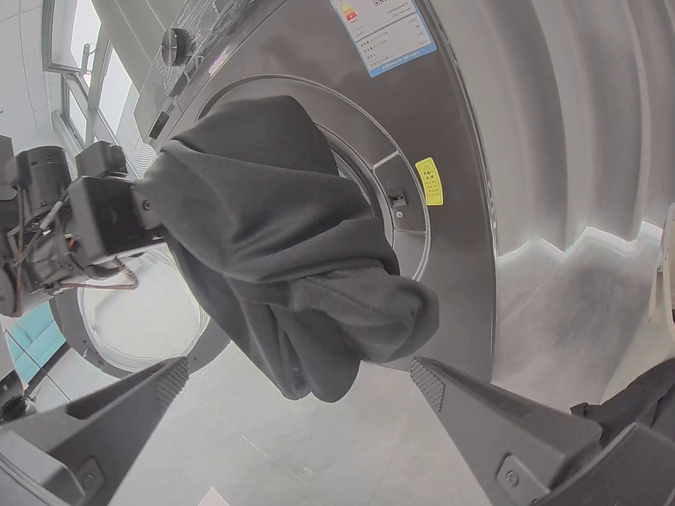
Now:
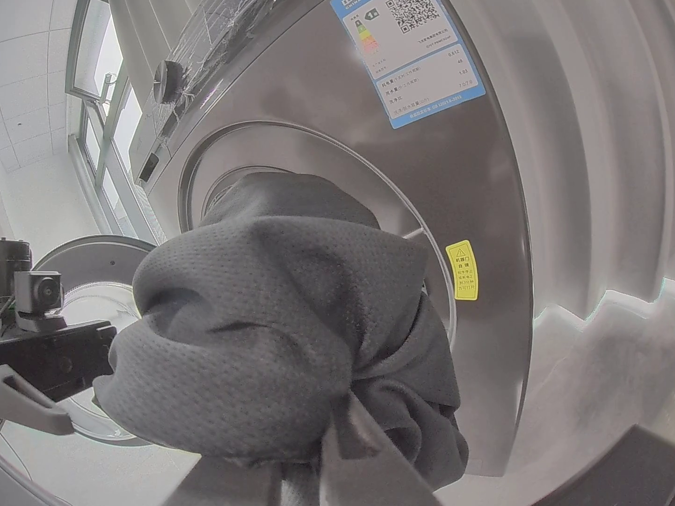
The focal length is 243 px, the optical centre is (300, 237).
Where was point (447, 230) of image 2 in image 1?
[416, 151]
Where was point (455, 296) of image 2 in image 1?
[426, 202]
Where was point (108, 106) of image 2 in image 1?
[90, 76]
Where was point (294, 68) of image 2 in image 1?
[292, 33]
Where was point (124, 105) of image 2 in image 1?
[106, 73]
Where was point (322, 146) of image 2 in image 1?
[317, 93]
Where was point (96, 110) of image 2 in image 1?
[77, 82]
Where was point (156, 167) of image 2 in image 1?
[166, 124]
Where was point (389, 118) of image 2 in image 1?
[367, 69]
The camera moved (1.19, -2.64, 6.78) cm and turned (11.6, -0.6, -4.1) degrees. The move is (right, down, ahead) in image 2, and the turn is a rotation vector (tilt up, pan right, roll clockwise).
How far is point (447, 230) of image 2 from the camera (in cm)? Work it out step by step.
In image 1: (416, 151)
Lens distortion: too large to triangulate
Estimated depth ≈ 16.5 cm
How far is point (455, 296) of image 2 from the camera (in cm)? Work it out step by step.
In image 1: (426, 202)
Lens distortion: too large to triangulate
Estimated depth ≈ 18.1 cm
